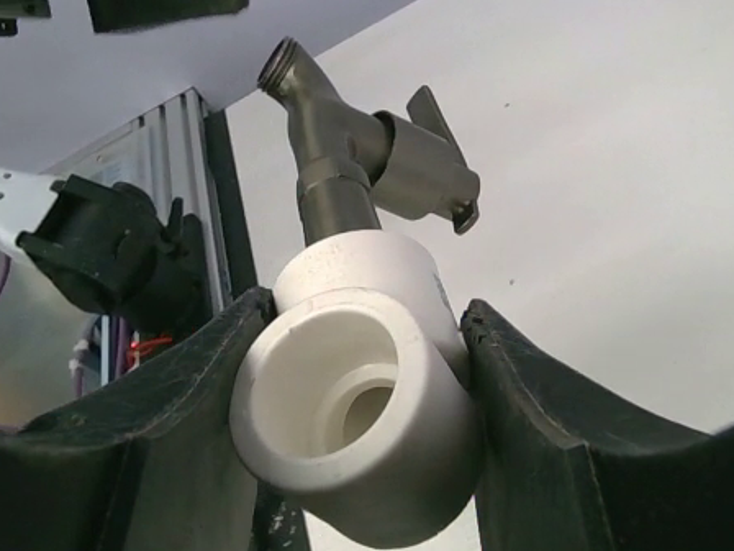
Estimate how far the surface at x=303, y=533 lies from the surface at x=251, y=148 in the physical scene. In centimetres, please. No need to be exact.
38
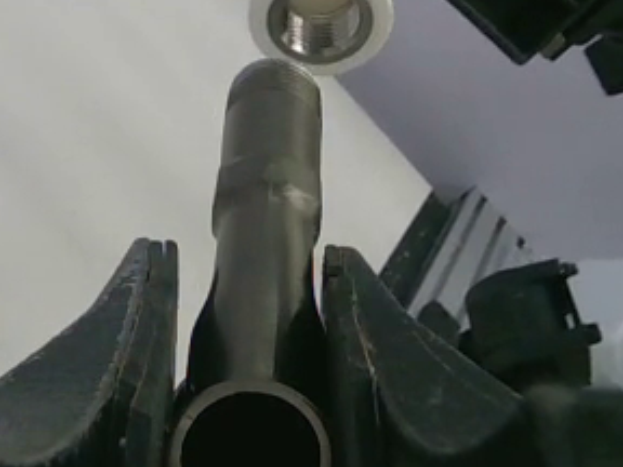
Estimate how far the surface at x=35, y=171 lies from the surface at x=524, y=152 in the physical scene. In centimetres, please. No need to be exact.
51
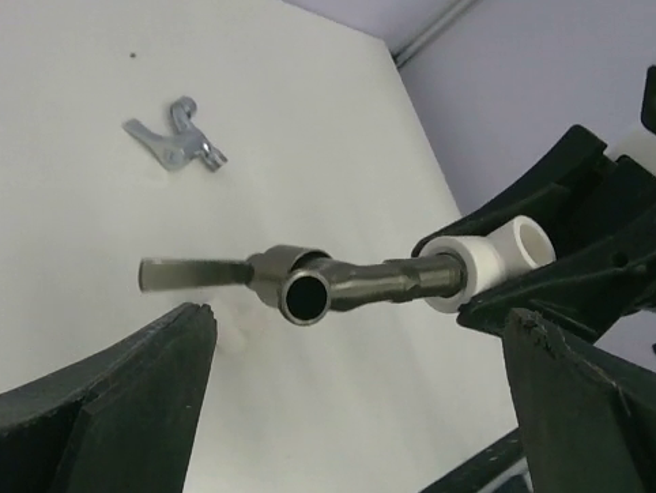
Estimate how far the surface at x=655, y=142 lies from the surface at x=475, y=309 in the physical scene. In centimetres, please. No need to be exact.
13
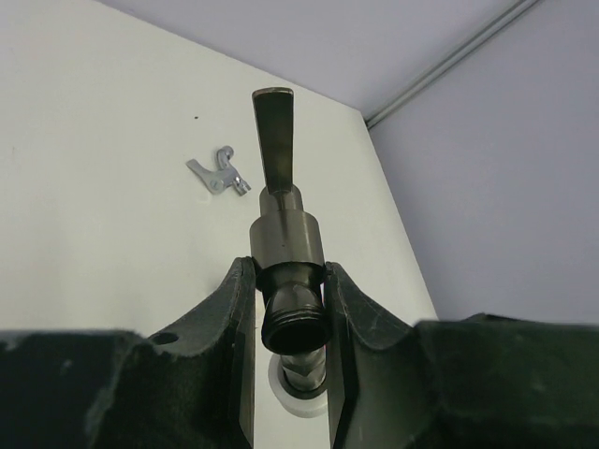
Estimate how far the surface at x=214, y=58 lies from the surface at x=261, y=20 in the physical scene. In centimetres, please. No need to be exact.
11
